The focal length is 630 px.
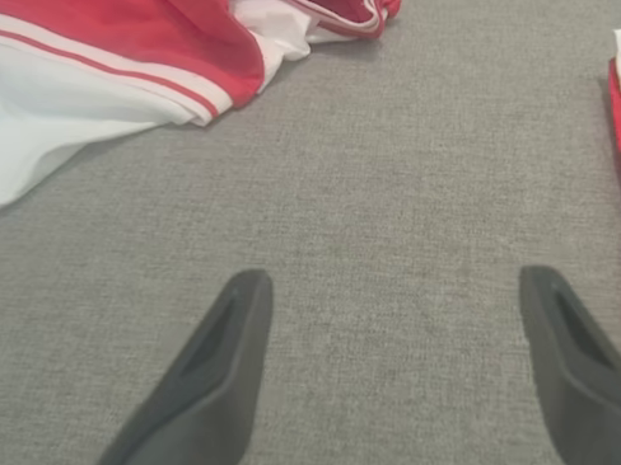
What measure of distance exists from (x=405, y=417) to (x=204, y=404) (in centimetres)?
10.0

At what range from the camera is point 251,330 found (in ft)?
0.304

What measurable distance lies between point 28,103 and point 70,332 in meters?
0.117

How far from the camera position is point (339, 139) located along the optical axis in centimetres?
24.4

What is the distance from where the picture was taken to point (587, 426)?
0.076 metres

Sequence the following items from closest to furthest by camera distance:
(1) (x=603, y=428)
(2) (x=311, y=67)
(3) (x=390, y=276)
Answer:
(1) (x=603, y=428) < (3) (x=390, y=276) < (2) (x=311, y=67)

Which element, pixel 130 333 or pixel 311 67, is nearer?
pixel 130 333

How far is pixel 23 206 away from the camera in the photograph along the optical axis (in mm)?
243

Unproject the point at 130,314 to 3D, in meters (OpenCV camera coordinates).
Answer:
(-0.054, 0.025, 0.202)

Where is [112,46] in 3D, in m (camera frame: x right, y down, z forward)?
(-0.084, -0.080, 0.279)

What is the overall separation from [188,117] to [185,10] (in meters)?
0.048

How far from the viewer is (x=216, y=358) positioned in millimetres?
88

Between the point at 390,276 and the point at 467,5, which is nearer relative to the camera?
the point at 390,276

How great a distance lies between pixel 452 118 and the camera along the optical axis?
0.245 m

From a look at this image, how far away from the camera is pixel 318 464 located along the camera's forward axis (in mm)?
165

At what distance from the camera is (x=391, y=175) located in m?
0.226

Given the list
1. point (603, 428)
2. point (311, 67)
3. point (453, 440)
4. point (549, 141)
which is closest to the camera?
point (603, 428)

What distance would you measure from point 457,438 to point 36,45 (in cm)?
23.7

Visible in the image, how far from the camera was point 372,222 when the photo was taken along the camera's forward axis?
213 millimetres

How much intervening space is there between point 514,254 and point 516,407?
0.051 m

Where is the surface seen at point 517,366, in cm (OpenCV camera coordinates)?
(5.7, 3.8, 17.1)

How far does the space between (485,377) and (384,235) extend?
0.059 meters

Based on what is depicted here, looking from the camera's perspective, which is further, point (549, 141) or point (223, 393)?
point (549, 141)
